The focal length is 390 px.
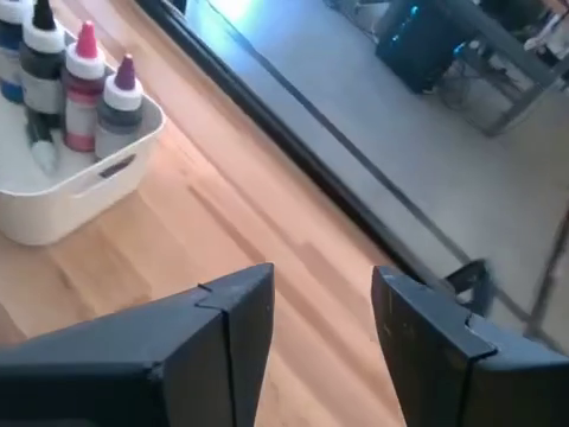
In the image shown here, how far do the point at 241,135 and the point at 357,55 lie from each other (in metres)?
2.576

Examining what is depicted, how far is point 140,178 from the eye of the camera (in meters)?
0.361

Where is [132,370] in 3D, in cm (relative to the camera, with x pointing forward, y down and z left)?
(3.5, 1.4, 1.4)

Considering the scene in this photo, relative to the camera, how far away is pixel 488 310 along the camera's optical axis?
408mm

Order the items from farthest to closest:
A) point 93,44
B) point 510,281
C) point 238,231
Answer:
point 510,281, point 238,231, point 93,44

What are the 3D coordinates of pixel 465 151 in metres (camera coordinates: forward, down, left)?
(2.580, -0.422, -1.229)

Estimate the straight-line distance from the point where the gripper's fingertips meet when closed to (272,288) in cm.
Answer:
2.0

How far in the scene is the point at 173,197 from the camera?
1.247ft

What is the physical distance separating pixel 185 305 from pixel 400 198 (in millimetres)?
2045

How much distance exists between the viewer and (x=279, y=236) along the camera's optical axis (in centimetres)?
40.4

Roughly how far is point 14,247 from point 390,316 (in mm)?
309

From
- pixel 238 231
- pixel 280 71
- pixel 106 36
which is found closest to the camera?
pixel 238 231

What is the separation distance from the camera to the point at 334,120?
217.8cm

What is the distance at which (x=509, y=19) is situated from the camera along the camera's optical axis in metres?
2.500

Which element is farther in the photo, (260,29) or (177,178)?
(260,29)

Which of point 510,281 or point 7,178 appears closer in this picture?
point 7,178

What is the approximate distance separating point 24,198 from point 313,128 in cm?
190.2

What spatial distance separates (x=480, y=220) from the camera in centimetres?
220.6

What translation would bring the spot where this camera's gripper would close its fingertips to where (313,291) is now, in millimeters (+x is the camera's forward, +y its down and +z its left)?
(274, 59, -17)

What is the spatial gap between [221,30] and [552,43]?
216.9 centimetres

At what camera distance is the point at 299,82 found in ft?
7.397

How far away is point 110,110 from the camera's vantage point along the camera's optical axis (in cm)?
29.7

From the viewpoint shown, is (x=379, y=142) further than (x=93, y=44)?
Yes

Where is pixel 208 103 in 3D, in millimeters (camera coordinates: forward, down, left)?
(479, -136, 95)

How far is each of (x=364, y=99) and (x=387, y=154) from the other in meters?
0.475

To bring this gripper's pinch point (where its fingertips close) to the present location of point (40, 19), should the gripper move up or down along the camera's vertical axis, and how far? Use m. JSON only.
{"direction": "up", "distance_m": 0.166}

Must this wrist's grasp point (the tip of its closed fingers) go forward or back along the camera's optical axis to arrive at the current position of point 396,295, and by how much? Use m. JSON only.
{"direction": "back", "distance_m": 0.024}
